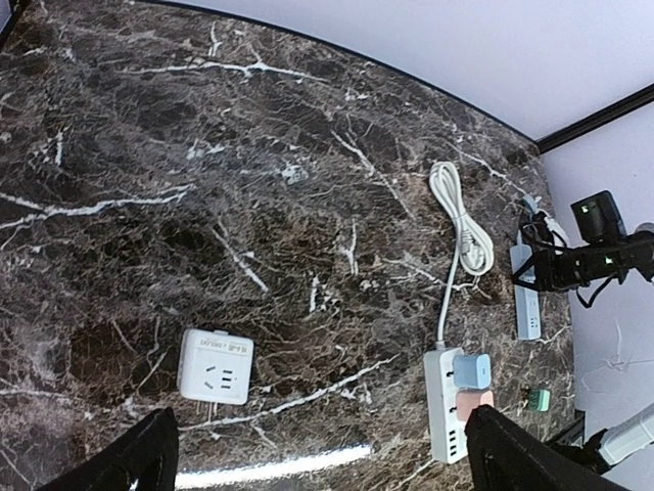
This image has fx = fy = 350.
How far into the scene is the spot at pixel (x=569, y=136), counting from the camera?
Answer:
The camera is separated from the spot at pixel (x=569, y=136) by 74.1 centimeters.
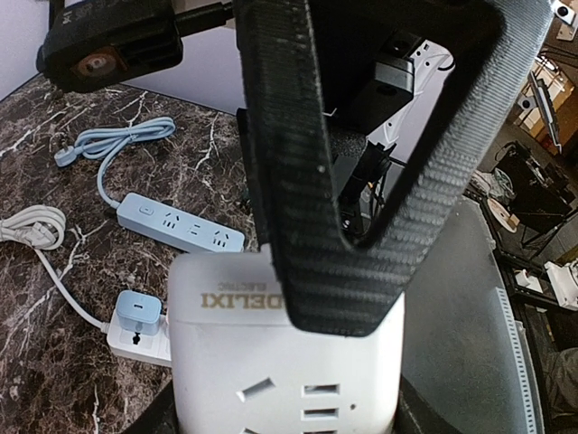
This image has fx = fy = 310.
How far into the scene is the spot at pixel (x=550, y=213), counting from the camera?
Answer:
The camera is separated from the spot at pixel (x=550, y=213) by 245.2 centimeters.
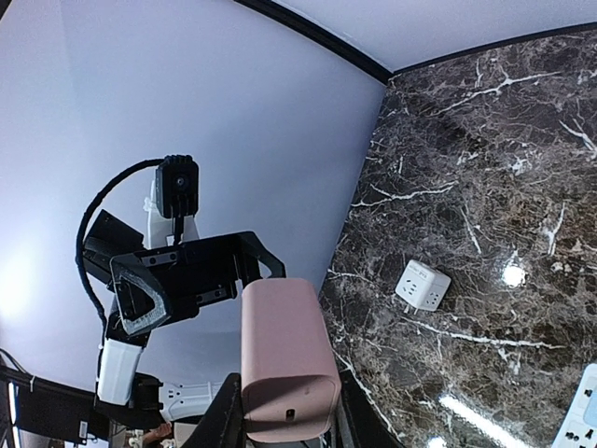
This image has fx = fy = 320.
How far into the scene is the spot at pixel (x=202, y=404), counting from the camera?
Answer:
The camera is separated from the spot at pixel (x=202, y=404) by 49.2 centimeters.
